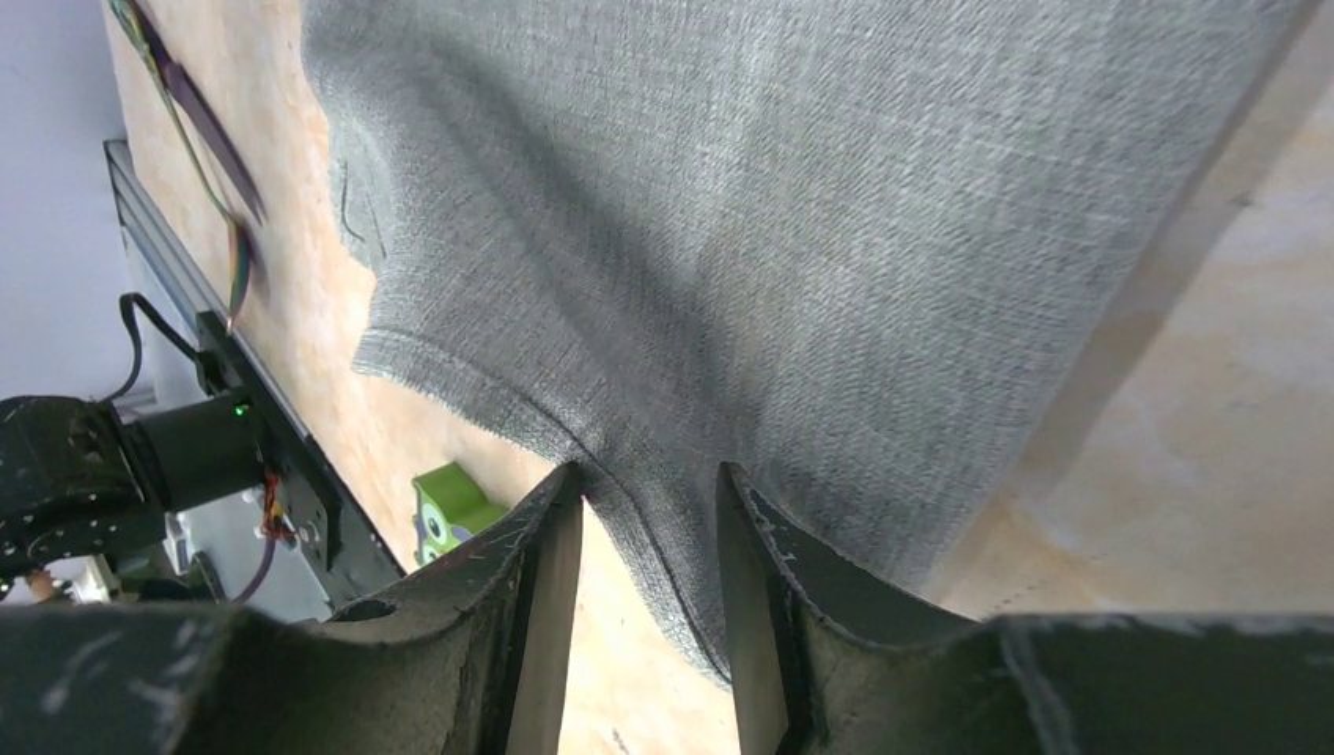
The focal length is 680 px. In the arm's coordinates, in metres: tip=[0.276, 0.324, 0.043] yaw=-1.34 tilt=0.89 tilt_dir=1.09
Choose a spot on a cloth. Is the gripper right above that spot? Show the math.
Cloth: pixel (748, 228)
Spot straight below the gripper: (649, 475)
Error right in the picture ≈ 0.009 m
Error up in the picture ≈ 0.052 m
Picture right, in the arm's axes = (cos(yaw), sin(yaw)) = (cos(-1.34), sin(-1.34)) = (0.229, -0.973)
Picture up, in the arm's axes = (-sin(yaw), cos(yaw)) = (0.973, 0.229)
Move = error right × picture right + error up × picture up = 0.009 × (0.229, -0.973) + 0.052 × (0.973, 0.229) = (0.053, 0.003) m
Target = tip + move = (0.276, 0.324) + (0.053, 0.003) = (0.329, 0.327) m
Length of the move = √(0.053² + 0.003²) = 0.053 m
Lined up (within 0.02 m)? 0.053 ≥ 0.02, so no
